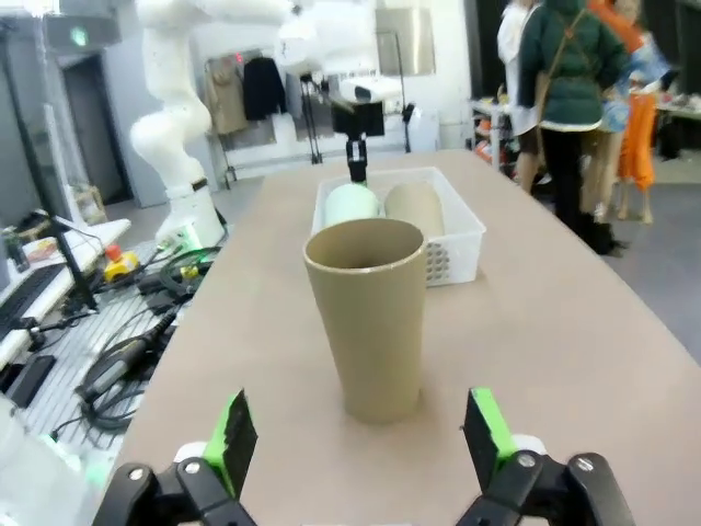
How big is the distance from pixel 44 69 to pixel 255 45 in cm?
208.8

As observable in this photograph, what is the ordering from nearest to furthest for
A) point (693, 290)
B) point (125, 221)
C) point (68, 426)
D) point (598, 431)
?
point (598, 431), point (68, 426), point (125, 221), point (693, 290)

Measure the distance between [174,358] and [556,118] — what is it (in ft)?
6.230

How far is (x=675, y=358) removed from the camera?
315 millimetres

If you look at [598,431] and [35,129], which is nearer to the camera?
[598,431]

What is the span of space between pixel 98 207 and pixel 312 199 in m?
3.027

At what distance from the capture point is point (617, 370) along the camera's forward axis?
1.064 feet

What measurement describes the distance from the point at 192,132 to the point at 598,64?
1868 mm

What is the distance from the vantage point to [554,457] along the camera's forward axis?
264 millimetres

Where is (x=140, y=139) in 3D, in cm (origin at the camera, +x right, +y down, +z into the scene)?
(-49.3, -30.9, 78.8)

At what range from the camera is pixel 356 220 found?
0.301m

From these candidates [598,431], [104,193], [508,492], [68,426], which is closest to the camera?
[508,492]

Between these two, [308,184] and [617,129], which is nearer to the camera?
[308,184]

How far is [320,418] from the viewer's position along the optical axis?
337 mm

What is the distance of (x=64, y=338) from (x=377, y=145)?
141.58 inches

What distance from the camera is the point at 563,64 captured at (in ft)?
4.990

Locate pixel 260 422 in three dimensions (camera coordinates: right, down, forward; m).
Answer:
(-0.087, 0.135, 0.339)

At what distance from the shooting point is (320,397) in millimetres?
359

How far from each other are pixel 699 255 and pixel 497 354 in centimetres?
258.9

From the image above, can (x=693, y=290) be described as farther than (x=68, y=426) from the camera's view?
Yes

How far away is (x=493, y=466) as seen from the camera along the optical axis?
3.95 inches

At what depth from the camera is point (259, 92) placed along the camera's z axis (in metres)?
3.539

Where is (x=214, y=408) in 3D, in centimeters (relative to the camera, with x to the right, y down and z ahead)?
(-13.7, 13.1, 35.7)
